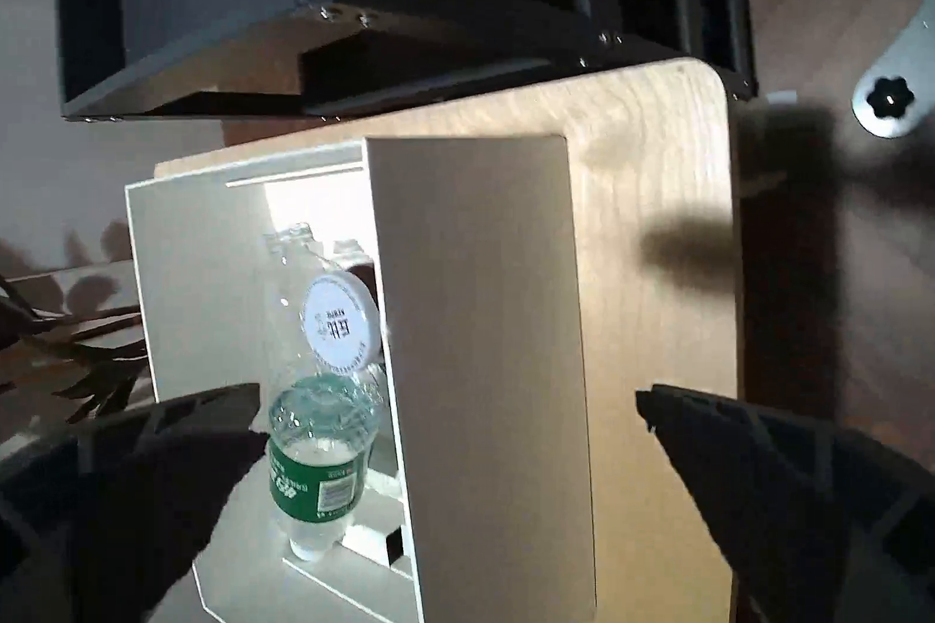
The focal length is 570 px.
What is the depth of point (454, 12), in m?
0.286
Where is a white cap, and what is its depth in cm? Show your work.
Pixel: (341, 320)
Opposite edges: (320, 275), (362, 367)
Apparent size = √((362 - 320)² + (367 - 275)²) = 101 px
Actual size ≈ 5.3 cm
Distance from the camera = focal length · actual size / apparent size = 570 · 5.3 / 101 = 29.9 cm
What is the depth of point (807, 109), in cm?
85.7
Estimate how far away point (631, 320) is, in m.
0.298
